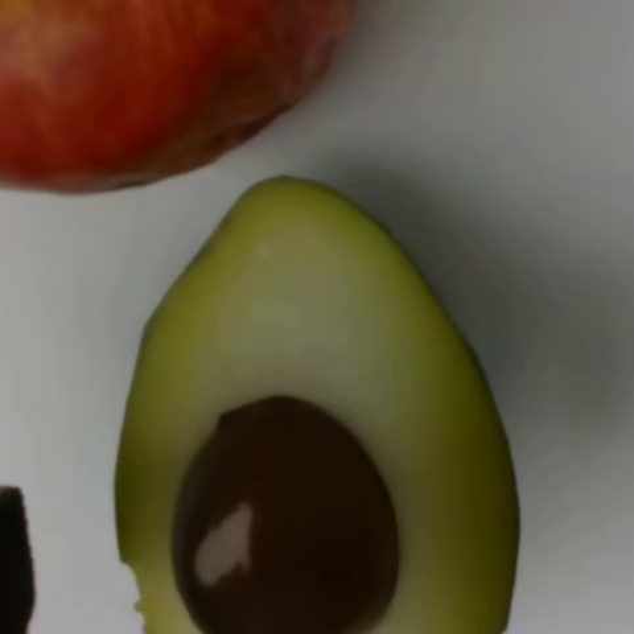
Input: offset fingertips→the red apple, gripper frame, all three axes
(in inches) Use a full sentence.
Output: To bring the fingertips to the red apple, the gripper must move 1.1 inches to the left, 2.5 inches up and 0.7 inches back.
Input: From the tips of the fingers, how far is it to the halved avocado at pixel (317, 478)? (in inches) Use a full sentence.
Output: The distance from the fingertips to the halved avocado is 0.5 inches.
